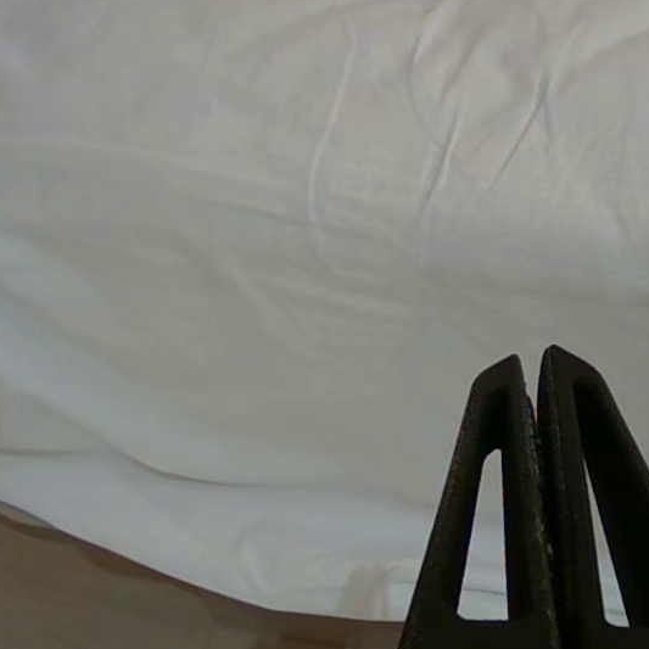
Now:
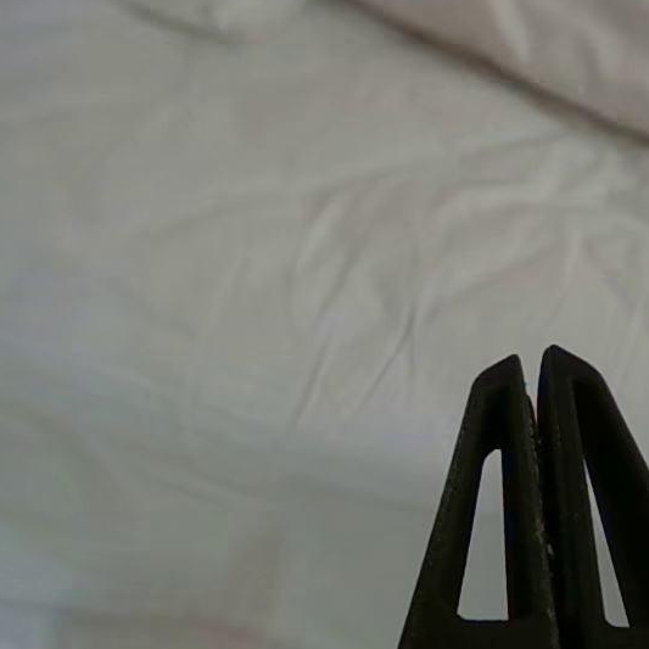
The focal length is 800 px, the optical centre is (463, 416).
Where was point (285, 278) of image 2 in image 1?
[405, 63]
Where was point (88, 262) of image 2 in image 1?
[205, 70]
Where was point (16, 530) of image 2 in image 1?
[161, 385]
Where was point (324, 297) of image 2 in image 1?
[448, 77]
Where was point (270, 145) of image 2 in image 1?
out of view
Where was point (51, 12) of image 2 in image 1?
out of view
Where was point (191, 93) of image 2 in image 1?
out of view
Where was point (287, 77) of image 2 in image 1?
out of view
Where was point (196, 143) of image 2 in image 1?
out of view
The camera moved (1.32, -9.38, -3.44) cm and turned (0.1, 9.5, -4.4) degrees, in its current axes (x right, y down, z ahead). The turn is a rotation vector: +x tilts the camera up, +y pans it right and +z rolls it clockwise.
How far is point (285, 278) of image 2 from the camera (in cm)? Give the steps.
In image 1: (405, 63)
Lens distortion: small
Without the rotation = (405, 63) rotated by (-0.1, -9.5, 4.4) degrees = (297, 48)
Parallax in y = 48 - 278 = -230 px
Pixels from centre = 48 - 416 = -368 px
Depth = (focal length * move down - pixels from centre * move ahead) / parallax = (800 * (-9.38) - (-368) * (-3.44)) / (-230) = (-7504 - 1265.92) / (-230) = -8769.92 / (-230) = 38.1 cm
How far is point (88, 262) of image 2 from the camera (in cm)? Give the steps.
In image 1: (205, 70)
Lens distortion: small
Without the rotation = (205, 70) rotated by (-0.1, -9.5, 4.4) degrees = (79, 23)
Parallax in y = 23 - 262 = -239 px
Pixels from centre = 23 - 416 = -393 px
Depth = (focal length * move down - pixels from centre * move ahead) / parallax = (800 * (-9.38) - (-393) * (-3.44)) / (-239) = (-7504 - 1351.92) / (-239) = -8855.92 / (-239) = 37.1 cm
